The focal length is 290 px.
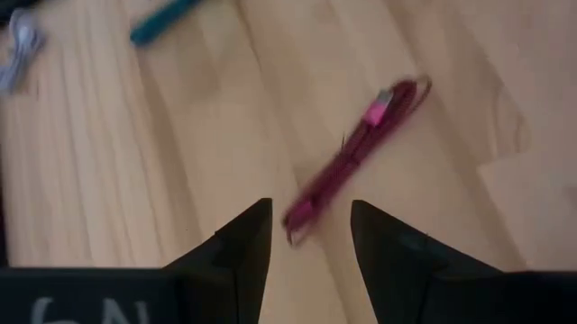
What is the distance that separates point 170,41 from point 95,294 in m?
0.362

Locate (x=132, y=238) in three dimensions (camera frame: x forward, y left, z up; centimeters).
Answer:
(30.5, 16.6, -7.7)

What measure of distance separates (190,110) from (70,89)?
18.6 centimetres

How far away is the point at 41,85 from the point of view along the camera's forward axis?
386 mm

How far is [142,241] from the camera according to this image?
11.86 inches

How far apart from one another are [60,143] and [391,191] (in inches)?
15.32

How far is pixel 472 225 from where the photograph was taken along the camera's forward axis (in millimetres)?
226

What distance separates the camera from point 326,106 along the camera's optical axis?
0.274 metres

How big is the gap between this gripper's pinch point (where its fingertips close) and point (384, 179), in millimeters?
156

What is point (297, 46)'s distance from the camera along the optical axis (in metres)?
0.292

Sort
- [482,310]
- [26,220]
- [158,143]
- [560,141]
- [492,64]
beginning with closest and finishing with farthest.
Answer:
[482,310] < [560,141] < [492,64] < [158,143] < [26,220]

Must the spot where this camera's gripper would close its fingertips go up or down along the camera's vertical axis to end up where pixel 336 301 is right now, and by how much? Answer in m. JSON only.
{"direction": "down", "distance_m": 0.095}

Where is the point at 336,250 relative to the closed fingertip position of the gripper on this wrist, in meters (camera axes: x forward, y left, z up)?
(0.139, -0.029, -0.054)

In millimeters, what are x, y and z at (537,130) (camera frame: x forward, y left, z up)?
(225, -193, 27)

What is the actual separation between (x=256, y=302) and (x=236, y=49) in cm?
28.7

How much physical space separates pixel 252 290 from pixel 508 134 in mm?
247

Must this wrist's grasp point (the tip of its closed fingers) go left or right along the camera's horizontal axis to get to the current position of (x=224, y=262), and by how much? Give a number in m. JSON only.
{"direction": "left", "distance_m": 0.024}

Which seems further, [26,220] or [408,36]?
[26,220]

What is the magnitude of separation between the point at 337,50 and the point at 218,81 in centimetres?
12.7

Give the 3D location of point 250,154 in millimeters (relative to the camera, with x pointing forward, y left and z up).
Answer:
(286, 39, 10)

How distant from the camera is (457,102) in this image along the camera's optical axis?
24.4 centimetres

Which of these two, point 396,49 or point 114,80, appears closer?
point 396,49

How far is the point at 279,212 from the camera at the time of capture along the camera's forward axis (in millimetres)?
268

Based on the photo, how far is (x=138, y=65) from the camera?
0.345 m

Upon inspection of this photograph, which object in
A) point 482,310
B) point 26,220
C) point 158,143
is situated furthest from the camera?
point 26,220

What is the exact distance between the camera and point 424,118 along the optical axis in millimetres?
249
